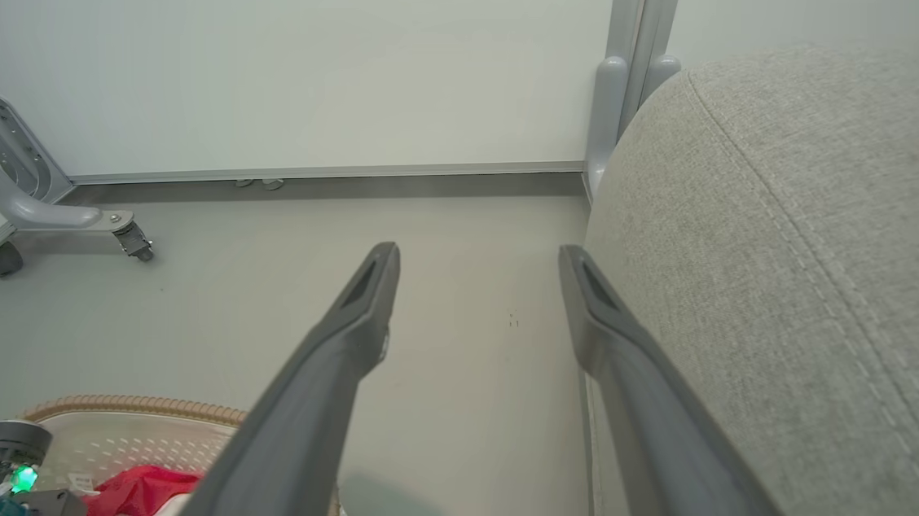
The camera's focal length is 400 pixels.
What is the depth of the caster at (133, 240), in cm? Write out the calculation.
Actual span: about 6.0 cm
Opposite edges: (124, 228), (147, 260)
Apparent span = sqrt((147 - 124)^2 + (260 - 228)^2) = 39 px
Depth = focal length * actual span / apparent span = 400 * 6.0 / 39 = 61.5 cm
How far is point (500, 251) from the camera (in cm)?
59.1
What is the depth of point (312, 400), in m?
0.067
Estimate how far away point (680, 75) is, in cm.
26.8
